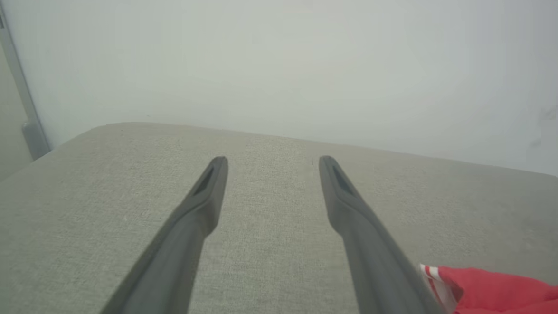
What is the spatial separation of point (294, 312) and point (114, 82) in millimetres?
671

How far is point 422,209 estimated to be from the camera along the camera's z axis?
0.312 metres

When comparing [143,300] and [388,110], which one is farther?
[388,110]

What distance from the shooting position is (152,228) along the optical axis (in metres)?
0.239

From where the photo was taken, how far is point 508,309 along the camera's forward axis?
0.189 m

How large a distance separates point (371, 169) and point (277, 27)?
36.7 centimetres

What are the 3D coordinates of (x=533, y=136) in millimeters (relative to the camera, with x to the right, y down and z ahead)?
(719, -56, 612)

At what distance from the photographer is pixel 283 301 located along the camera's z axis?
196 millimetres

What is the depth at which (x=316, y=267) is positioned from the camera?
225mm

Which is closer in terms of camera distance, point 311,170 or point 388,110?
point 311,170

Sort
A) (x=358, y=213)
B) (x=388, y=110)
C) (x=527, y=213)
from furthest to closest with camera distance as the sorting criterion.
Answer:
(x=388, y=110)
(x=527, y=213)
(x=358, y=213)

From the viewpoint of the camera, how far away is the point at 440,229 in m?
0.284

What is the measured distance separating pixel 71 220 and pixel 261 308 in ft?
0.699

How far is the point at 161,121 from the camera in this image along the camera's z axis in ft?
2.089

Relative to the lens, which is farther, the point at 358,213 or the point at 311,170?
the point at 311,170

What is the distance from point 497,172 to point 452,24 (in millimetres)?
332

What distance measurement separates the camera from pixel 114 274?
19.6 cm

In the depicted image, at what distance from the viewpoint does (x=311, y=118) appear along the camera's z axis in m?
0.609

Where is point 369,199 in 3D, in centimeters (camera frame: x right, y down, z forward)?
(12.2, 5.7, 31.6)

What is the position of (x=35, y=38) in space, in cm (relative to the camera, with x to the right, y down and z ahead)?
(-61.0, -29.5, 54.1)

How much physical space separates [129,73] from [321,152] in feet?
1.703

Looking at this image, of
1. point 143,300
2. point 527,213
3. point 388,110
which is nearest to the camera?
point 143,300

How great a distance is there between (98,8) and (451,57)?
82.6 centimetres
